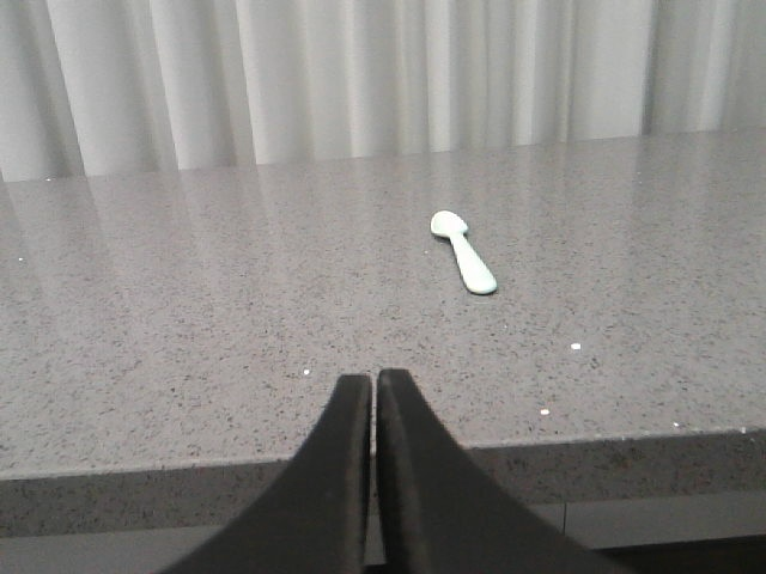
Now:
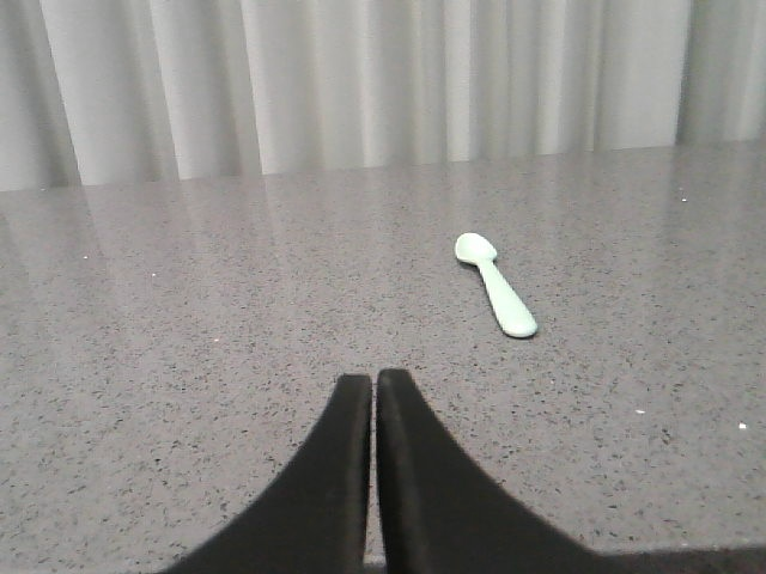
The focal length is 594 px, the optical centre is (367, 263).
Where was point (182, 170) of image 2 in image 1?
[181, 161]
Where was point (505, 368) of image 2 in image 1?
[467, 317]
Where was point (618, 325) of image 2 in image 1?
[566, 284]
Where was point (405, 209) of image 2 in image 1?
[388, 194]
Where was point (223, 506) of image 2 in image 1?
[229, 419]
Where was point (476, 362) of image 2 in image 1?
[443, 314]
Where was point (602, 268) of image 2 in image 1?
[559, 239]
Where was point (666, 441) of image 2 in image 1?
[593, 367]
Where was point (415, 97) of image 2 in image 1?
[399, 92]
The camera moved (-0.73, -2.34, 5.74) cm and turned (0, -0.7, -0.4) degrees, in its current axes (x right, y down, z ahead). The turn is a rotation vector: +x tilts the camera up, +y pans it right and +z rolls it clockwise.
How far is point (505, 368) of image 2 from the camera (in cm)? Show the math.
Match in image 1: (467, 317)
Lens distortion: small
Without the rotation = (467, 317) rotated by (0, 0.7, 0.4) degrees = (474, 318)
Parallax in y = 318 − 368 = -50 px
Pixels from centre = 318 − 263 = 55 px
Depth = (focal length × move down − pixels from centre × move ahead) / parallax = (594 × (-2.34) − 55 × 5.74) / (-50) = (-1389.96 − 315.7) / (-50) = -1705.66 / (-50) = 34.1 cm
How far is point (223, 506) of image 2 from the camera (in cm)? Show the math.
Match in image 1: (229, 419)
Lens distortion: small
Without the rotation = (229, 419) rotated by (0, 0.7, 0.4) degrees = (236, 418)
Parallax in y = 418 − 506 = -88 px
Pixels from centre = 418 − 263 = 155 px
Depth = (focal length × move down − pixels from centre × move ahead) / parallax = (594 × (-2.34) − 155 × 5.74) / (-88) = (-1389.96 − 889.7) / (-88) = -2279.66 / (-88) = 25.9 cm
